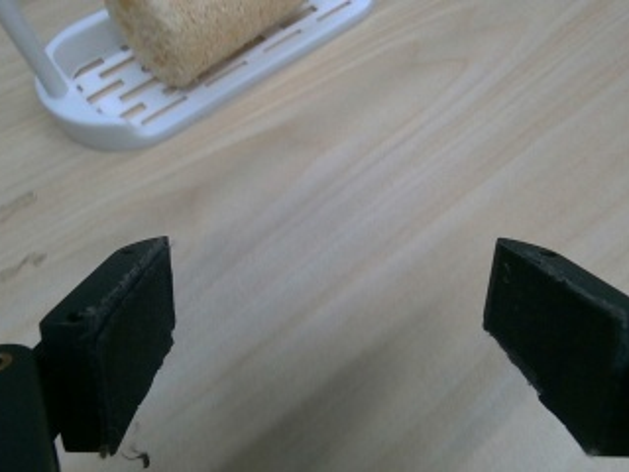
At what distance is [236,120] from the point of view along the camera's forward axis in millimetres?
174

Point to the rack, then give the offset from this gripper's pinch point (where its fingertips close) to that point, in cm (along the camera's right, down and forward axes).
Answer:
[122,122], offset (-7.5, -4.9, 4.0)

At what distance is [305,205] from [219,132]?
4.9 cm

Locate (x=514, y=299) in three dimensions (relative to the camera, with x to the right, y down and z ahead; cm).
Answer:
(4.1, 1.3, 8.9)

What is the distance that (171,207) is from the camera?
15.5 centimetres

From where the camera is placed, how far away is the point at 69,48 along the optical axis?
6.88 inches

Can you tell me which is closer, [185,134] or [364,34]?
[185,134]

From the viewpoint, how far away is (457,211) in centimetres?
15.8

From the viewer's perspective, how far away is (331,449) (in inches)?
4.85

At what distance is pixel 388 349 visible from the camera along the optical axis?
136mm

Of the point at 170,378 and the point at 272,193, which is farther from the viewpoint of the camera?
the point at 272,193

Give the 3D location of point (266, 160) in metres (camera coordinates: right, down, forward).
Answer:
(-0.019, -0.030, 0.166)

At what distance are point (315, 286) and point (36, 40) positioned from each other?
0.126 metres

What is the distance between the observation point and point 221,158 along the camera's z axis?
6.52 inches

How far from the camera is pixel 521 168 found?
0.168 meters

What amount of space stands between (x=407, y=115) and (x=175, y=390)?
136mm

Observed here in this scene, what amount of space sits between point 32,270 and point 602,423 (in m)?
0.163

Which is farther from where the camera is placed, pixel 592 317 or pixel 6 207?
pixel 6 207

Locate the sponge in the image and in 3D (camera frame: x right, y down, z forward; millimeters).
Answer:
(191, 34), at (-45, -74, 155)
